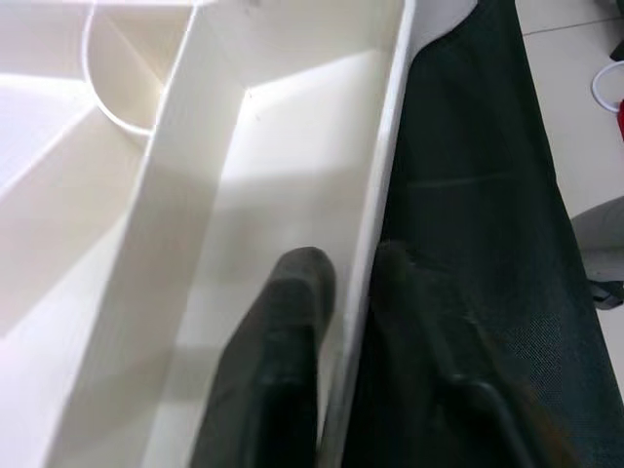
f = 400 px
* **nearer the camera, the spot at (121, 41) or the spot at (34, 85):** The spot at (121, 41).
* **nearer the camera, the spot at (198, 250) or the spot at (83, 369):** The spot at (83, 369).
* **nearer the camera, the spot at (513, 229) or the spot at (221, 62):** The spot at (513, 229).
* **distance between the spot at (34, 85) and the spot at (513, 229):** 21.9 centimetres.
